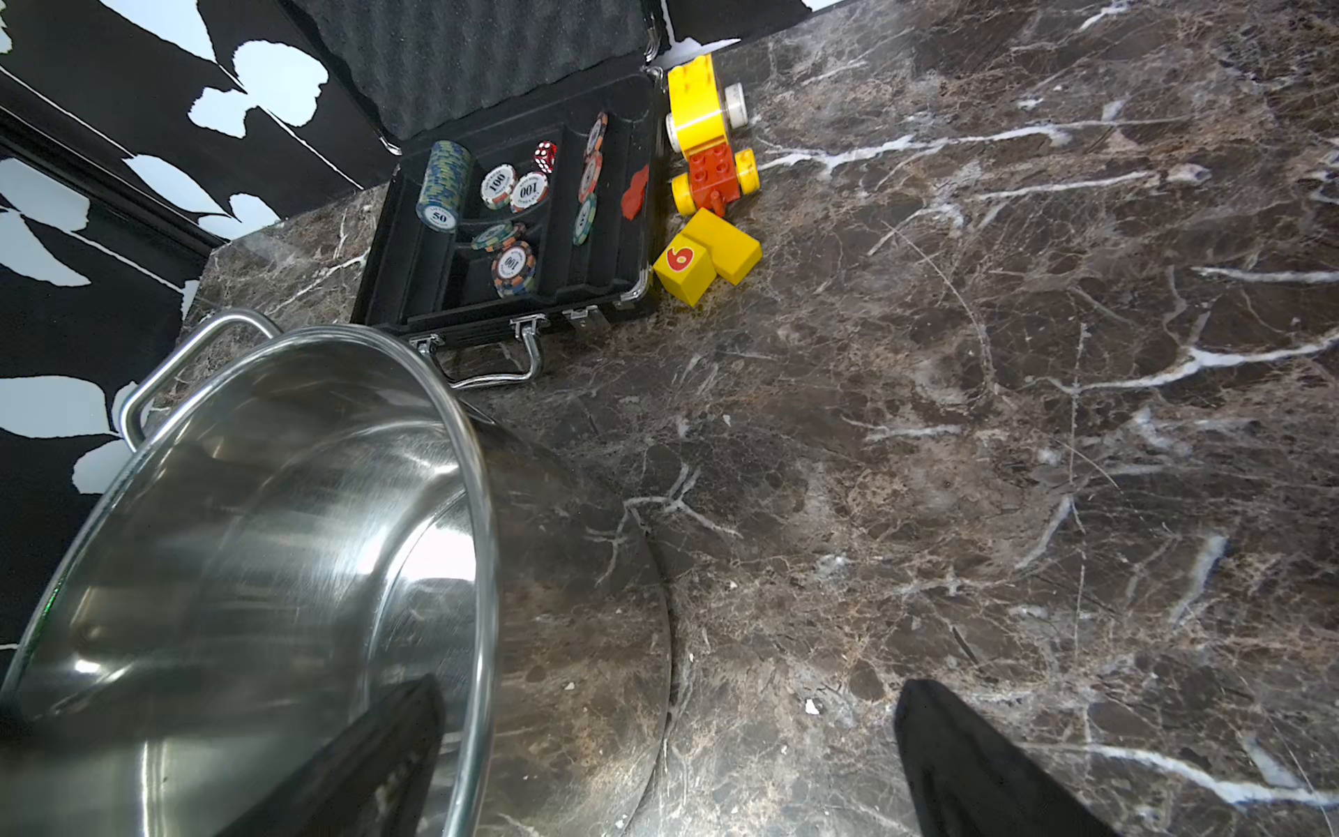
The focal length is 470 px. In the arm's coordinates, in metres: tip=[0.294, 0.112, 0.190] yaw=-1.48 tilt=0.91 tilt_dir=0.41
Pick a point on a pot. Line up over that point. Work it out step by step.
Pot: at (332, 542)
Spot straight below the gripper: (792, 659)
Gap right in the picture ≈ -0.272 m
Gap up in the picture ≈ 0.061 m
Picture right, in the arm's axes = (cos(yaw), sin(yaw)) = (cos(-1.48), sin(-1.48)) = (0.091, -0.996)
Picture up, in the arm's axes = (-sin(yaw), cos(yaw)) = (0.996, 0.091)
Move = gap right × picture right + gap up × picture up = -0.272 × (0.091, -0.996) + 0.061 × (0.996, 0.091) = (0.036, 0.276) m
Target = tip + move = (0.294, 0.112) + (0.036, 0.276) = (0.330, 0.388) m
Distance to move = √(0.036² + 0.276²) = 0.278 m
Lined up already (within 0.02 m)? 0.278 ≥ 0.02, so no
